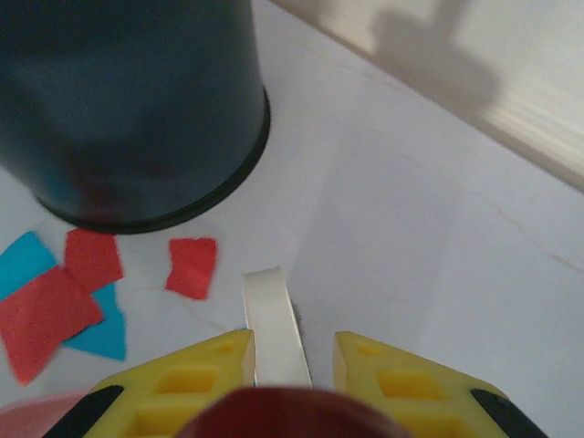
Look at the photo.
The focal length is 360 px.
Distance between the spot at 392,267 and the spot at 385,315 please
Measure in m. 0.037 m
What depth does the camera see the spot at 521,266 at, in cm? 27.0 cm
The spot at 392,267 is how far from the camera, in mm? 272 mm
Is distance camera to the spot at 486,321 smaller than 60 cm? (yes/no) Yes
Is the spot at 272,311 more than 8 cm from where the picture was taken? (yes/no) Yes
